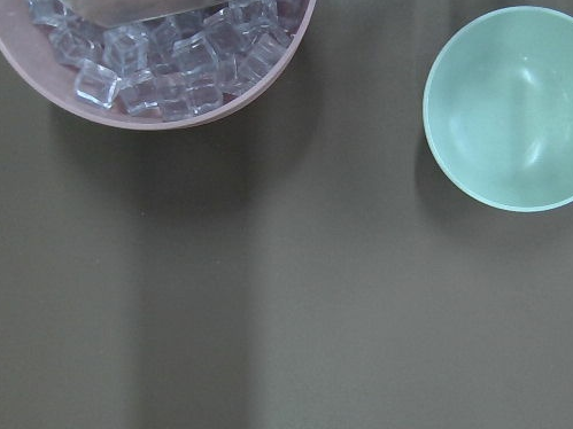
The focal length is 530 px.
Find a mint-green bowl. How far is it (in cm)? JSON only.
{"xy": [526, 101], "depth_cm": 40.0}
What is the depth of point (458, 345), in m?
0.404
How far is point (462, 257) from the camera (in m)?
0.404
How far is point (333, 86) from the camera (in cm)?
40.3
